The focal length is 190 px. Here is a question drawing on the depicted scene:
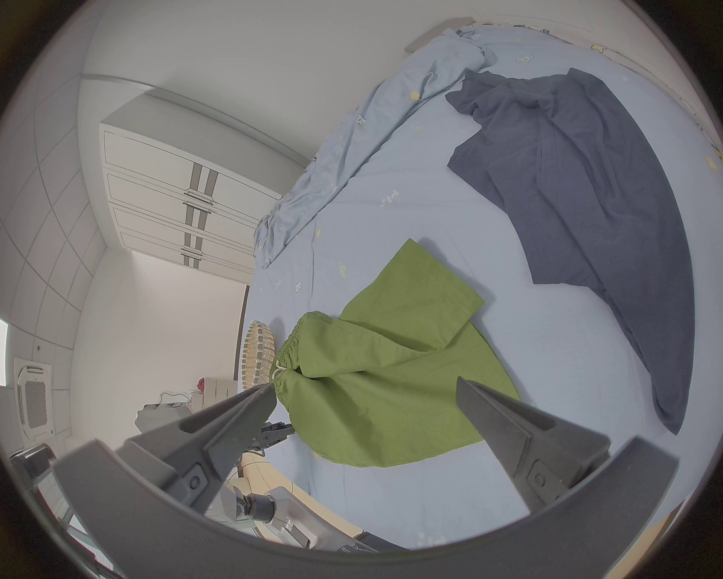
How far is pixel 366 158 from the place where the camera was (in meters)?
0.530

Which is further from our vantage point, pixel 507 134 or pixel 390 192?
pixel 390 192

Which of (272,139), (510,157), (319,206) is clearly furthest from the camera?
(272,139)

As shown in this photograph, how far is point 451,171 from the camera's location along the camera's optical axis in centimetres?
30.4

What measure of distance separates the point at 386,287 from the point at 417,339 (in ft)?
0.343

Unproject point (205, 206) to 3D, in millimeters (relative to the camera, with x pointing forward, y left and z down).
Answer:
(1173, 1191, -638)

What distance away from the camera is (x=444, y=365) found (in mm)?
230

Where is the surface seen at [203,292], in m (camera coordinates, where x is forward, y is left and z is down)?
(2.509, 2.427, 0.047)

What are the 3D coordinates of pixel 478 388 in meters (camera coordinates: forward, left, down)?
(0.072, -0.052, 0.043)

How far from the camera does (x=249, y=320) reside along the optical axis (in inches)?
42.18

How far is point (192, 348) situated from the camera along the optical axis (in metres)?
2.360

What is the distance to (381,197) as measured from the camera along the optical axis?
43.5 centimetres

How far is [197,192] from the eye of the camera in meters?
1.052

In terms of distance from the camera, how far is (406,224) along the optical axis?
35.5 centimetres

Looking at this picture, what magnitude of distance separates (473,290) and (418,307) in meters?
0.085

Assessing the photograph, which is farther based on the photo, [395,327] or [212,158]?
[212,158]

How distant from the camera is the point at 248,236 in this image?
1566 millimetres

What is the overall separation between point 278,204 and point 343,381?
111.1cm

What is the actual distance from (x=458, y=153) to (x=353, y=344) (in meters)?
0.394

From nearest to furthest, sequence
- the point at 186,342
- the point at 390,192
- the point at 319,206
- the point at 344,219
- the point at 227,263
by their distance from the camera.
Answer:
1. the point at 390,192
2. the point at 344,219
3. the point at 319,206
4. the point at 227,263
5. the point at 186,342

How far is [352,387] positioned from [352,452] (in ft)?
0.379

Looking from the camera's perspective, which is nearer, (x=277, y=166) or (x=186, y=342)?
(x=277, y=166)

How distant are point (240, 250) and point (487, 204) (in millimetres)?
2021
